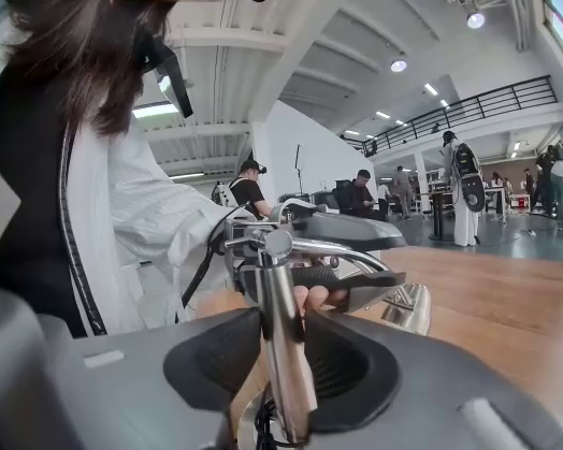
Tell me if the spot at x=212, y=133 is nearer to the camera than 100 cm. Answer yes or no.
no

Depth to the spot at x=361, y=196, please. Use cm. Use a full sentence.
The depth of the spot at x=361, y=196 is 235.2 cm.

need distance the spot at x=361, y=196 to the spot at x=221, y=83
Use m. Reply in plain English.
Straight-line distance, the spot at x=361, y=196 to the spot at x=221, y=83: 2.628 m.

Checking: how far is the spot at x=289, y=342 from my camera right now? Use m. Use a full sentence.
From the lens, the spot at x=289, y=342 is about 0.095 m away.

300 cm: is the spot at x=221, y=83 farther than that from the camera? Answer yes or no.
no

